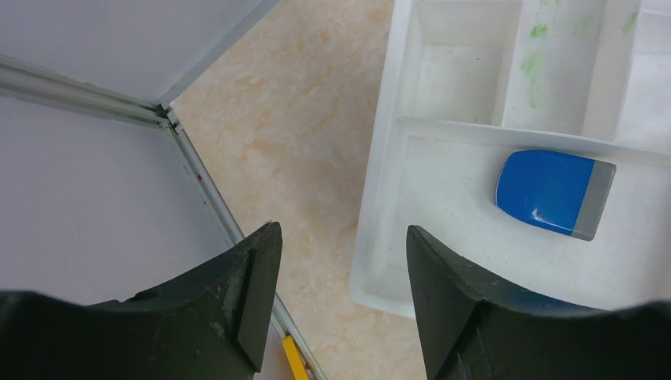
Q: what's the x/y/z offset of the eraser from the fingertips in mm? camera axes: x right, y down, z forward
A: (115, -23, 34)
